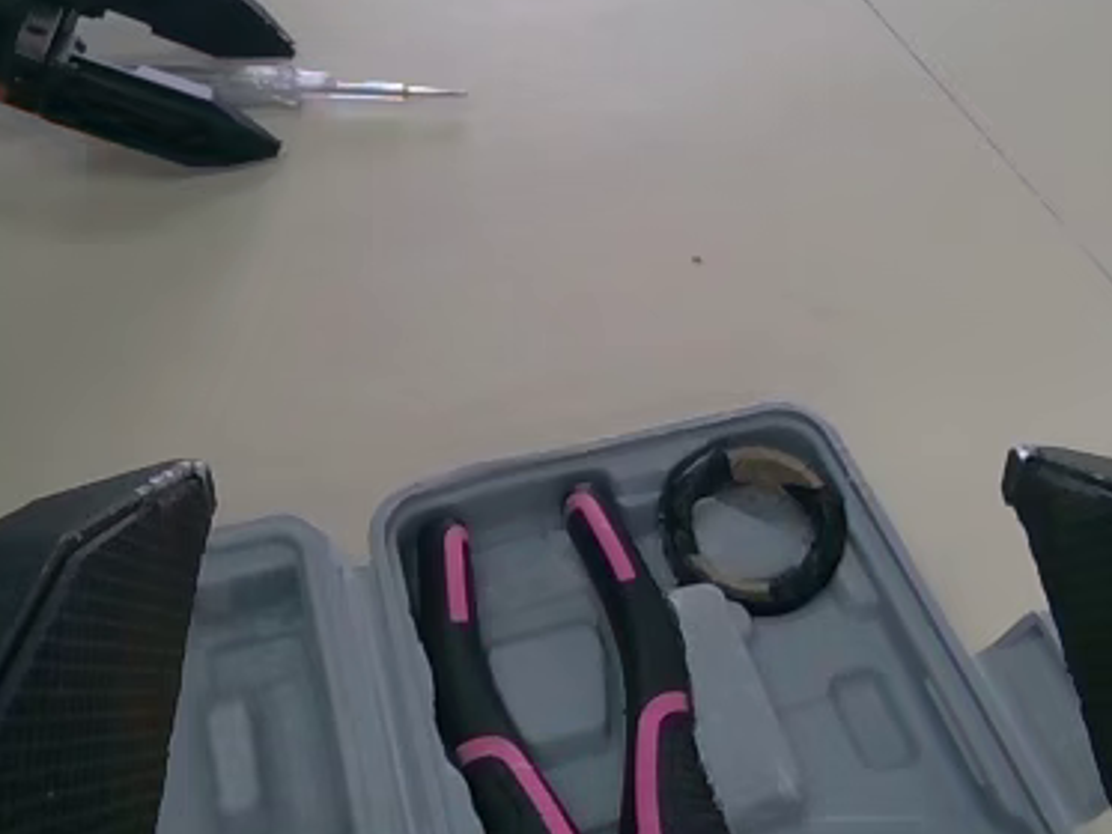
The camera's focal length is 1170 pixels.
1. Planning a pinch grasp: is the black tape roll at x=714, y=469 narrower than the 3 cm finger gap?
no
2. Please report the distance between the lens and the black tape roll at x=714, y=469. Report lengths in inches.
11.7 in
